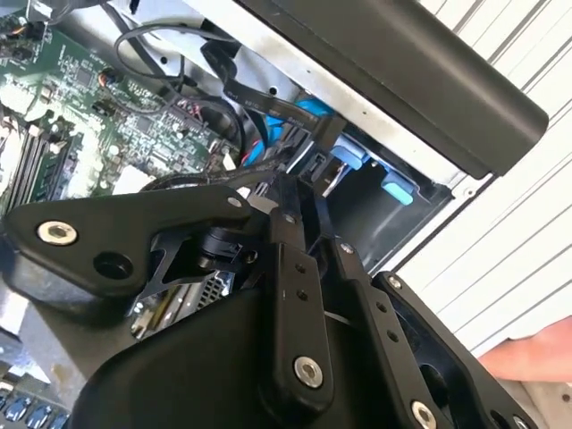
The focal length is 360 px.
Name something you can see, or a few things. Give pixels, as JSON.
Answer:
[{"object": "disk wire", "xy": [320, 142]}]

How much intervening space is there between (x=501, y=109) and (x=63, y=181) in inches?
14.37

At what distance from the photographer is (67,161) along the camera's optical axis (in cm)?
33.2

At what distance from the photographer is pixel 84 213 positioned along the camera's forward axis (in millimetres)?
77

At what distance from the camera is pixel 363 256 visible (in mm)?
218

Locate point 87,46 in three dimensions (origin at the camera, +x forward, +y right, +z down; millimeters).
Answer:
(293, -166, -139)

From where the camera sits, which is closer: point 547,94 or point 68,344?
point 68,344

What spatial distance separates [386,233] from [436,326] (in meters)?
0.105

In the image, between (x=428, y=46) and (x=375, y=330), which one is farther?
(x=428, y=46)

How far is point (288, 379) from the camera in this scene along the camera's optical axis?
0.204 ft

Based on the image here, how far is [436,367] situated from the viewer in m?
0.098

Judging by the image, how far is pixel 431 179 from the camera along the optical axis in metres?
0.159

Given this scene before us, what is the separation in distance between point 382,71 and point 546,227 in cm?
29.8

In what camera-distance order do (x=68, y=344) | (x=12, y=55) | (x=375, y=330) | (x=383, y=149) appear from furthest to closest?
(x=12, y=55) → (x=383, y=149) → (x=375, y=330) → (x=68, y=344)

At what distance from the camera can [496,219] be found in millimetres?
337

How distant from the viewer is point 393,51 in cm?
13.6

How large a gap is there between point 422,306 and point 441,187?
7.7 cm

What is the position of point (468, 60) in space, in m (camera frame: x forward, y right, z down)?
(0.141, 0.074, -0.061)
